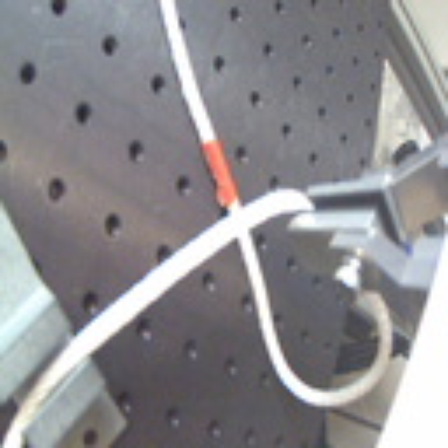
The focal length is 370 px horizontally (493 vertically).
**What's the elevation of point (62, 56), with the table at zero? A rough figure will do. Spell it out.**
zero centimetres

